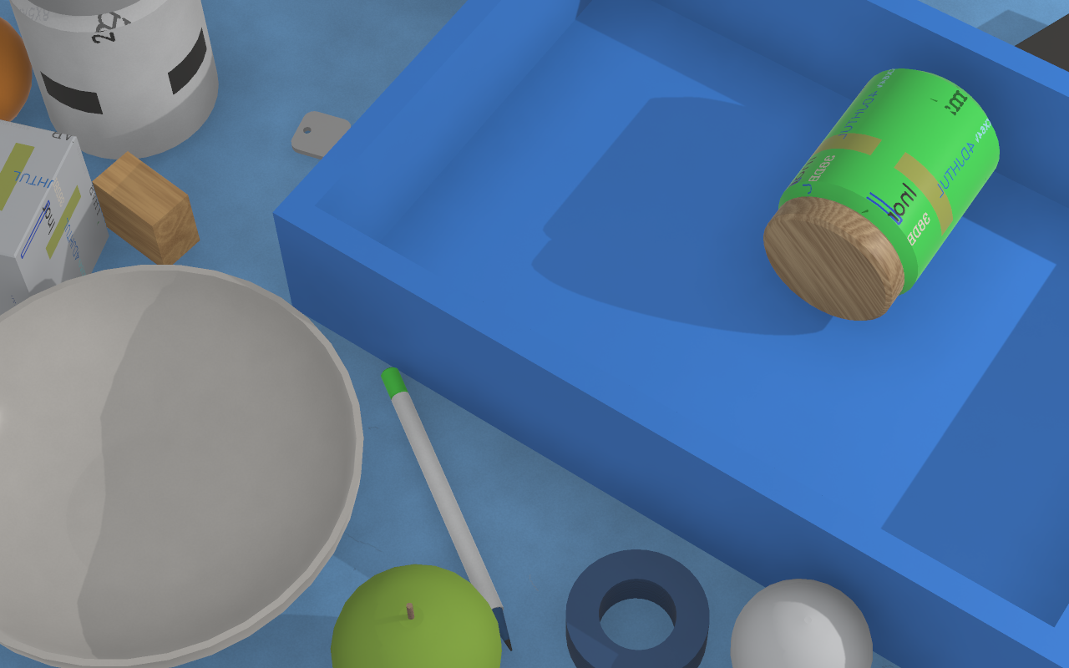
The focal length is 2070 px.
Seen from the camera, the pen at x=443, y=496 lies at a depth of 89.3 centimetres.
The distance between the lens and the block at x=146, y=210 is 94.4 centimetres.
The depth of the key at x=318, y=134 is 100.7 centimetres.
